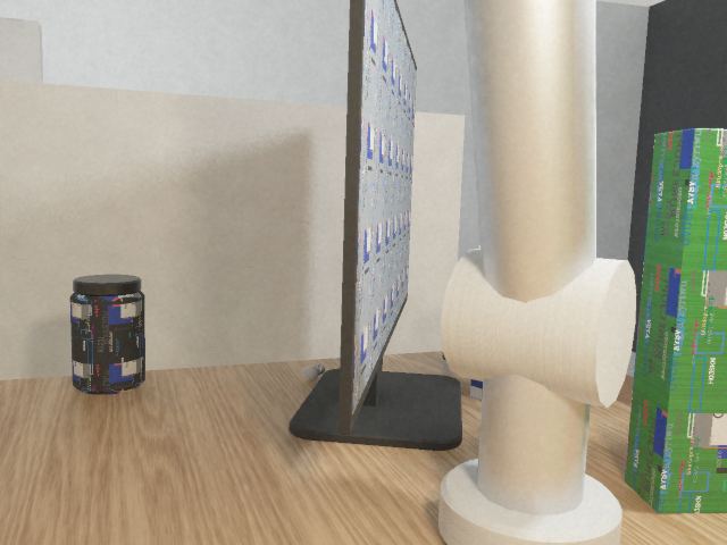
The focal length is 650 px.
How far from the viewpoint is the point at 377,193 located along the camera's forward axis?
0.527 m

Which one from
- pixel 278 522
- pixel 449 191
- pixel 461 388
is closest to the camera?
pixel 278 522

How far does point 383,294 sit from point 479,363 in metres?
0.199

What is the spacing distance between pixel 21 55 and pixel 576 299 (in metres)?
1.656

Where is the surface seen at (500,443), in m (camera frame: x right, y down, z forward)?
(0.090, 0.112, 0.426)

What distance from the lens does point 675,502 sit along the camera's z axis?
497mm

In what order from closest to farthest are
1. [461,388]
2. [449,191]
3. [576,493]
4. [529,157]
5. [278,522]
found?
1. [529,157]
2. [576,493]
3. [278,522]
4. [461,388]
5. [449,191]

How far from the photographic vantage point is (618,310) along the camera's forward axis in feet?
1.331

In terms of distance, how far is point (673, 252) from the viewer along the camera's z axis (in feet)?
1.588

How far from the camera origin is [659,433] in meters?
0.498

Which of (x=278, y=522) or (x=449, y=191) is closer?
(x=278, y=522)

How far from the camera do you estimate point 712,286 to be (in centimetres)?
47.6

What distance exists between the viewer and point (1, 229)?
1.042 m

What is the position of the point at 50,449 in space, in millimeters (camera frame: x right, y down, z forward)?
(-280, 158, 582)

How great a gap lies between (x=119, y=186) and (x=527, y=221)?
0.884 metres

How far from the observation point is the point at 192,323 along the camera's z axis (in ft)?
3.832

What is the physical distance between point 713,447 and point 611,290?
201 millimetres

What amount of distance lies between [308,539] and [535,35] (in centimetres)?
35.0

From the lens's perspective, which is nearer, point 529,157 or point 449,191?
point 529,157

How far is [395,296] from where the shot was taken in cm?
75.8

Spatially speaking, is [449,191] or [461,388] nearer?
[461,388]

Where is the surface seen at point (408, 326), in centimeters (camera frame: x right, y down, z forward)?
(9.1, 11.0, 132.1)

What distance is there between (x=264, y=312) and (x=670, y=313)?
2.747 ft
